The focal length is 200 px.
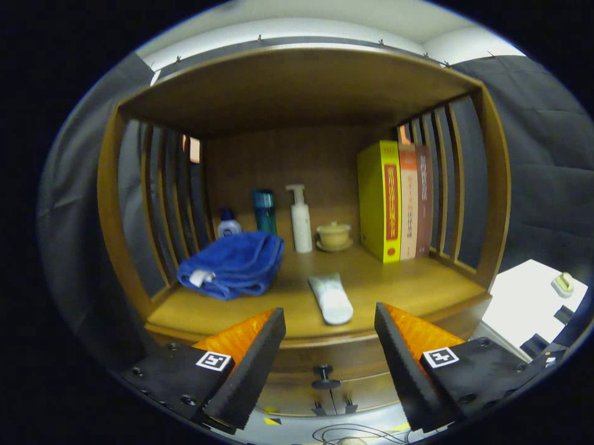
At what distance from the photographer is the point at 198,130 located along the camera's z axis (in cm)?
41.8

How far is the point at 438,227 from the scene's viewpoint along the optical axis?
0.357 metres

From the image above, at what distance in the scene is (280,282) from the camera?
1.188 feet

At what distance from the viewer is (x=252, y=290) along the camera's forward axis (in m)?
0.314

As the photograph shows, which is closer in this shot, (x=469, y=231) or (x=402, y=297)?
(x=402, y=297)

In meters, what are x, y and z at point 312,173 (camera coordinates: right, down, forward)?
(0.038, -0.152, 0.531)

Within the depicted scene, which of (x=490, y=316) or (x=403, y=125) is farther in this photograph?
(x=403, y=125)

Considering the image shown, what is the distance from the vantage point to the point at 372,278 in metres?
0.331

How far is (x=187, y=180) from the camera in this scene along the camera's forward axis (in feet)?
1.410

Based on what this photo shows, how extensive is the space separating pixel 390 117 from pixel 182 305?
654mm

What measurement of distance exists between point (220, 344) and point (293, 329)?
6.32 inches

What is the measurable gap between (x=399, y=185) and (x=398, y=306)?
26.5cm

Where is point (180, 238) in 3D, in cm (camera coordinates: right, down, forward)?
(-26.4, 3.8, 40.3)

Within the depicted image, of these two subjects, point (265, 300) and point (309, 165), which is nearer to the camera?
point (265, 300)

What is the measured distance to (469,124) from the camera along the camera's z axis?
644mm

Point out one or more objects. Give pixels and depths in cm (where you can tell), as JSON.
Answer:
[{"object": "white tube", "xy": [331, 299], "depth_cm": 23.6}, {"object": "lidded cup", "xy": [334, 235], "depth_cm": 46.6}, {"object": "small bottle", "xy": [228, 224], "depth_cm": 51.0}, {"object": "white table", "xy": [531, 303]}, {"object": "folded blue towel", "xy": [232, 264], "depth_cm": 33.1}, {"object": "small dark knob", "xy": [324, 372], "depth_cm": 21.0}]

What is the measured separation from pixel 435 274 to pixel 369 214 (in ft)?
0.741

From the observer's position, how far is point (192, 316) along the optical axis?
0.848 ft
